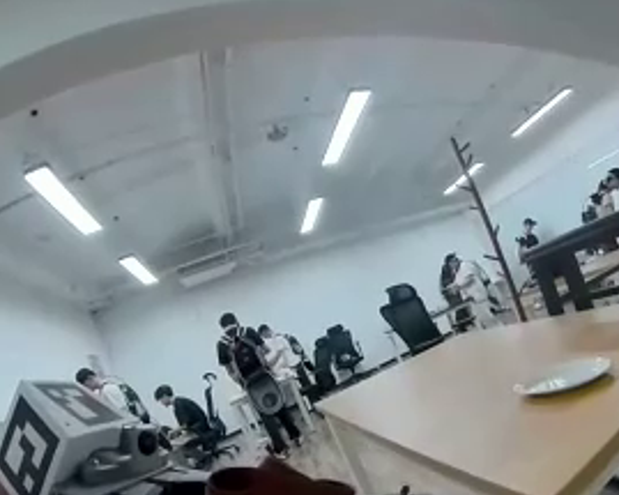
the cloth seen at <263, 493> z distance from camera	15 centimetres.
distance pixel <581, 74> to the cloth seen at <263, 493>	632 centimetres.
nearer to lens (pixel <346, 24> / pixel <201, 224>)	Pixel <346, 24>.
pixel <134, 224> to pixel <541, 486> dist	536 centimetres.
